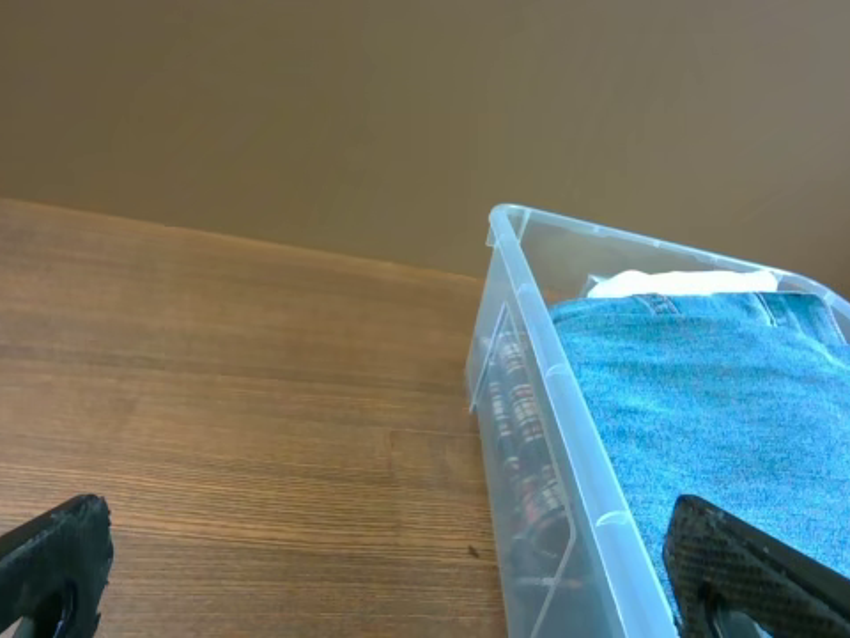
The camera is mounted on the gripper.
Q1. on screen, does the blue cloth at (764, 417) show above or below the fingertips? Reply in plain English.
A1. The blue cloth at (764, 417) appears above the fingertips in the image.

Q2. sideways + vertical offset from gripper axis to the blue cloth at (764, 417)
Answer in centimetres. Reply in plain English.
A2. Shift 15.5cm to the right and 6.8cm down.

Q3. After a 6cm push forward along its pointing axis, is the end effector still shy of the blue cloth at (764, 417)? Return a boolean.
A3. true

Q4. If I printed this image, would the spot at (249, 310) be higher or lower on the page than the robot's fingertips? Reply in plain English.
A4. In the image, the spot at (249, 310) appears higher than the robot's fingertips.

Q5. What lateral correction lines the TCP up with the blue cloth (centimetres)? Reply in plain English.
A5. Looks like 15.5cm to the right.

